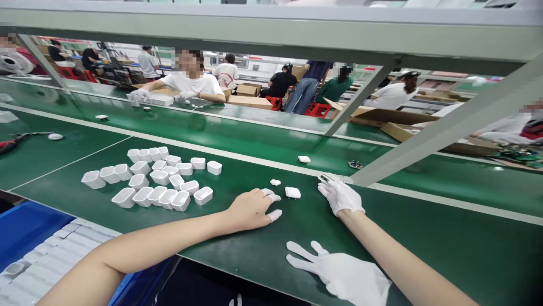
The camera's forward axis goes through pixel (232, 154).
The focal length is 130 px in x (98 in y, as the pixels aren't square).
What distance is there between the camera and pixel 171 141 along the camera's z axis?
1.674 ft

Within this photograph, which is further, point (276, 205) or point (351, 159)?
point (351, 159)

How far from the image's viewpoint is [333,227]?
318mm

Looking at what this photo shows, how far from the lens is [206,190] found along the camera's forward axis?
0.323m

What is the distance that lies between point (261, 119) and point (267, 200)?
27.75 inches

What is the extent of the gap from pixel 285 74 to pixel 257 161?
282.6 centimetres

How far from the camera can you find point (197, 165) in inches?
16.63

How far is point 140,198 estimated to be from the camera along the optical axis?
11.46 inches

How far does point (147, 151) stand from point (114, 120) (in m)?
0.495

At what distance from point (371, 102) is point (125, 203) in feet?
12.678

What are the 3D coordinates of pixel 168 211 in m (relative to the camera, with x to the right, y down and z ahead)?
(-0.152, 0.180, 0.321)

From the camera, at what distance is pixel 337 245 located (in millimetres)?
284

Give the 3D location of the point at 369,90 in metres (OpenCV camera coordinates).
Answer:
(0.591, -0.361, 0.579)

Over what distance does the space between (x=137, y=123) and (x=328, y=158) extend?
3.239 feet

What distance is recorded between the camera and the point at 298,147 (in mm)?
655

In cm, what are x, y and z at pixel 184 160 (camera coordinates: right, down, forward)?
(-17.0, 2.9, 48.6)

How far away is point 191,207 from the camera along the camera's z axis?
0.333 m

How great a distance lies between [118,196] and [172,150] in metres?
0.267

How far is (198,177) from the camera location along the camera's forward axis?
41.7cm
